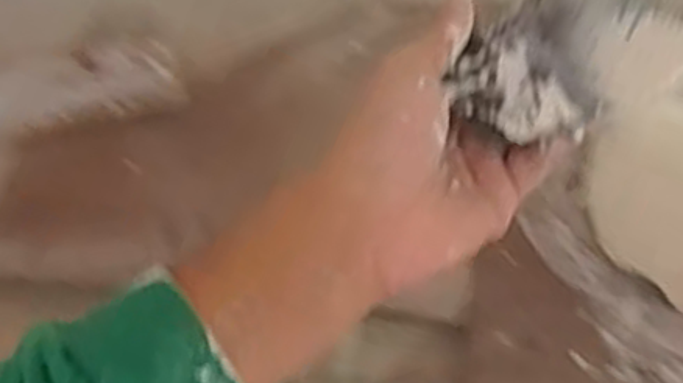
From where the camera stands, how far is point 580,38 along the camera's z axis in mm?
437

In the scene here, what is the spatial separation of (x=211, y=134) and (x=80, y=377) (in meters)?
0.28

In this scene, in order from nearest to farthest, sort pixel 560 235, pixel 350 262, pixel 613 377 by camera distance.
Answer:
pixel 350 262, pixel 613 377, pixel 560 235

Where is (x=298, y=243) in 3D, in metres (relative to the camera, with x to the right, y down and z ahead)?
(-0.016, 0.020, 0.399)

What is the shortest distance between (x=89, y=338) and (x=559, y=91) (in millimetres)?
204

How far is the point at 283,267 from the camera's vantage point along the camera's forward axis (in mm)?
397

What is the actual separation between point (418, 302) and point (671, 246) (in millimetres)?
143

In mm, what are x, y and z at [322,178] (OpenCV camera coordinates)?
(-7, -5, 403)

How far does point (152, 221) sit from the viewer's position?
613 millimetres

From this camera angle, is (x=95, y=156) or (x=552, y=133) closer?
(x=552, y=133)

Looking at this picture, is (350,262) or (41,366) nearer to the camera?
(41,366)

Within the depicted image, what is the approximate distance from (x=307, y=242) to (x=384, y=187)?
3.7 centimetres

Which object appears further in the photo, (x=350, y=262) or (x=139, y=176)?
(x=139, y=176)

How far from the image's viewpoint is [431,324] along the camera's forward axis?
54.1cm

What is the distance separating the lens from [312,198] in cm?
40.1

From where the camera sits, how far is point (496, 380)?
0.49 metres

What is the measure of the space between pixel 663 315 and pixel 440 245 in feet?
0.56

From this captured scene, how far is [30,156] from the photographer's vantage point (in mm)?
611

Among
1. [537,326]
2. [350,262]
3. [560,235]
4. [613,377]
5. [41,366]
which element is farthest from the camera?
[560,235]

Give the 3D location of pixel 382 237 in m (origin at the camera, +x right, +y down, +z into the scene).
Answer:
(0.017, 0.018, 0.409)

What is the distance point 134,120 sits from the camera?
0.63m

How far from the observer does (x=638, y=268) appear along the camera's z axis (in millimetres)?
549

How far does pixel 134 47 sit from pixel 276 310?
0.30m
